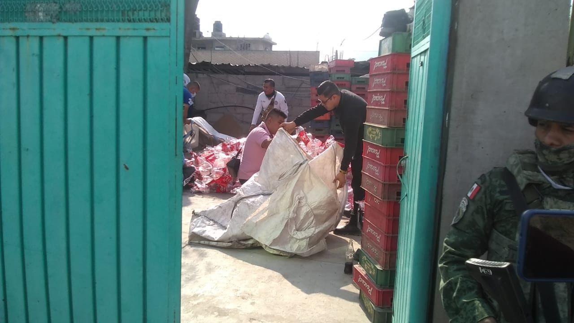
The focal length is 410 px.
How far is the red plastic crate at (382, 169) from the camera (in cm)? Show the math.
Edges: (362, 168), (399, 179)
Real size ≈ 26.1 cm
Size in pixels = √((399 - 362)² + (179 - 168)²) = 39 px
Distance from the camera = focal length · real size / size in pixels = 410 · 26.1 / 39 = 274.4 cm
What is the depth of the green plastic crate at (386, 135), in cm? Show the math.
Edges: (364, 133), (404, 138)
Real size ≈ 27.6 cm
Size in pixels = √((404 - 364)² + (138 - 133)²) = 40 px
Distance from the camera = focal length · real size / size in pixels = 410 · 27.6 / 40 = 282.9 cm
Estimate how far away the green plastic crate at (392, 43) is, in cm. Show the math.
Edges: (378, 45), (411, 41)
Real size ≈ 21.3 cm
Size in pixels = √((411 - 378)² + (45 - 41)²) = 33 px
Distance from the camera = focal length · real size / size in pixels = 410 · 21.3 / 33 = 264.6 cm
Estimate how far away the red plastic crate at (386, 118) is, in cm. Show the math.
Edges: (366, 115), (405, 119)
Real size ≈ 26.4 cm
Size in pixels = √((405 - 366)² + (119 - 115)²) = 39 px
Distance from the camera = focal length · real size / size in pixels = 410 · 26.4 / 39 = 277.5 cm
